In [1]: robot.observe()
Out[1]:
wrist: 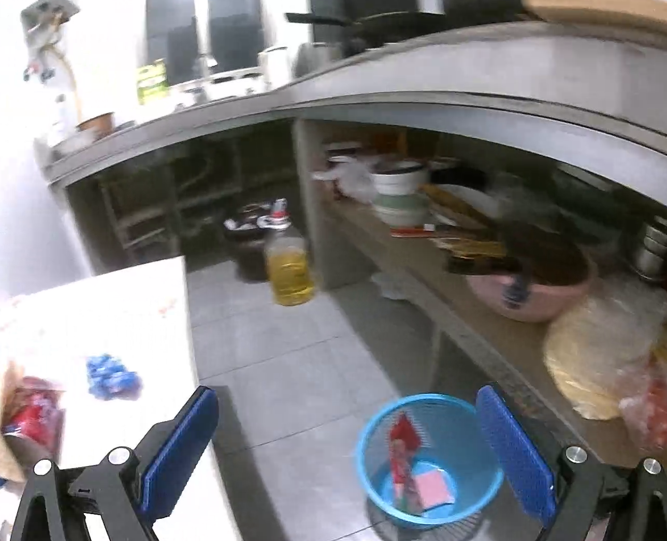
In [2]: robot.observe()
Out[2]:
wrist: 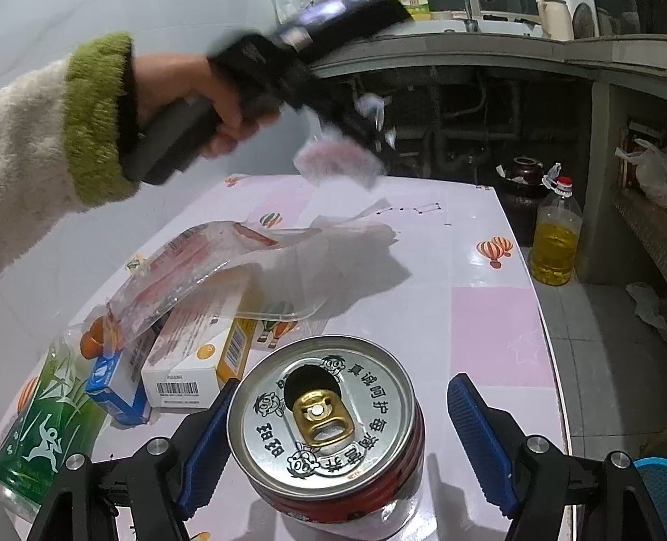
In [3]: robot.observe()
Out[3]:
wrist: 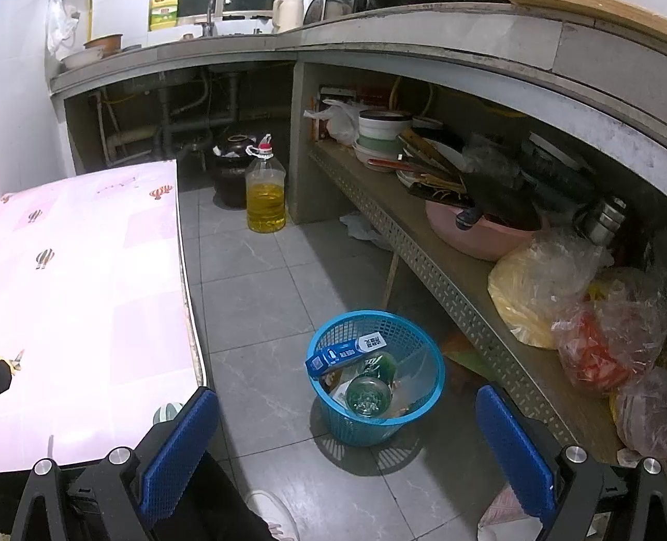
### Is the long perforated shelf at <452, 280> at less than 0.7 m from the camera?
Yep

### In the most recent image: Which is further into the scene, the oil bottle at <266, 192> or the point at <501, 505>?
Of the oil bottle at <266, 192> and the point at <501, 505>, the one sitting further away is the oil bottle at <266, 192>.

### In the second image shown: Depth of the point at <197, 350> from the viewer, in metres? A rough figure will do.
Relative to the camera, the point at <197, 350> sits at a depth of 0.21 m.

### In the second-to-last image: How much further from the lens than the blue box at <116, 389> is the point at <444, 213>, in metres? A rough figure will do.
Depth-wise, the point at <444, 213> exceeds the blue box at <116, 389> by 0.19 m.

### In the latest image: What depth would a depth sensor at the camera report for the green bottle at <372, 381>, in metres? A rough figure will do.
From the lens, the green bottle at <372, 381> is about 0.45 m away.

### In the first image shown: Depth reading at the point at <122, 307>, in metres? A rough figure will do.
The camera sees the point at <122, 307> at a depth of 0.43 m.

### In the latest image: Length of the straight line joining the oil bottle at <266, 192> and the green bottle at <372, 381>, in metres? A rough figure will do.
Straight-line distance, the oil bottle at <266, 192> to the green bottle at <372, 381>: 0.92 m.

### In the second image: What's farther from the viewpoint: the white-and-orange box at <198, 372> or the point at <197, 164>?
Of the white-and-orange box at <198, 372> and the point at <197, 164>, the one with the larger depth is the point at <197, 164>.

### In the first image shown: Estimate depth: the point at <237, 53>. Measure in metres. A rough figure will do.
The point at <237, 53> has a depth from the camera of 1.47 m.

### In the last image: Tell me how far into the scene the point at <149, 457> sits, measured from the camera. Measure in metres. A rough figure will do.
The camera is separated from the point at <149, 457> by 0.06 m.

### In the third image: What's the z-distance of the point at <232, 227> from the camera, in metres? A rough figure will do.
The point at <232, 227> sits 1.28 m from the camera.

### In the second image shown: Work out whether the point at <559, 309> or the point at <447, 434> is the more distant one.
In terms of distance to the camera, between the point at <559, 309> and the point at <447, 434> the larger belongs to the point at <559, 309>.

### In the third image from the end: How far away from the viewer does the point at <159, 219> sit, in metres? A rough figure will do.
The point at <159, 219> is at a depth of 1.56 m.

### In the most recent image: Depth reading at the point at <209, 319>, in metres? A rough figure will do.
The image puts the point at <209, 319> at a depth of 0.88 m.

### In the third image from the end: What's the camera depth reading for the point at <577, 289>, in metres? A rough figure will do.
The point at <577, 289> has a depth from the camera of 0.38 m.

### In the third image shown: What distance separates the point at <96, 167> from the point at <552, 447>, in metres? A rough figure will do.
The Euclidean distance from the point at <96, 167> to the point at <552, 447> measures 1.84 m.

